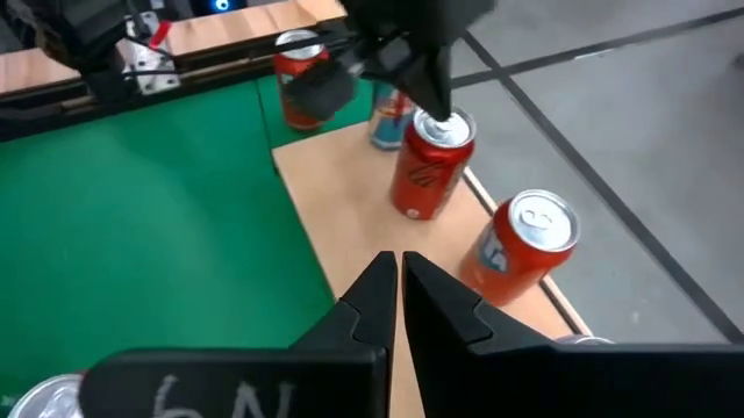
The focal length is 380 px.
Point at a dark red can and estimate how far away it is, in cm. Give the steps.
Pixel: (433, 165)
Edge pixels: (399, 155), (463, 170)
Apparent span = sqrt((463 - 399)^2 + (170 - 155)^2) = 66 px
True span ≈ 5.9 cm
Depth = focal length * true span / apparent span = 380 * 5.9 / 66 = 34.0 cm
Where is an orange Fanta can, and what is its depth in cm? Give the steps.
Pixel: (526, 245)
Edge pixels: (491, 223), (550, 270)
Apparent span = sqrt((550 - 491)^2 + (270 - 223)^2) = 75 px
True span ≈ 5.5 cm
Depth = focal length * true span / apparent span = 380 * 5.5 / 75 = 27.9 cm
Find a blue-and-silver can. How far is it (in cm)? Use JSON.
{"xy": [390, 120], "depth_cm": 42.0}
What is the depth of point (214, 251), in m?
0.43
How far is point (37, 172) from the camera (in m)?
0.47
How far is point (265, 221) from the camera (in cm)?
45.5
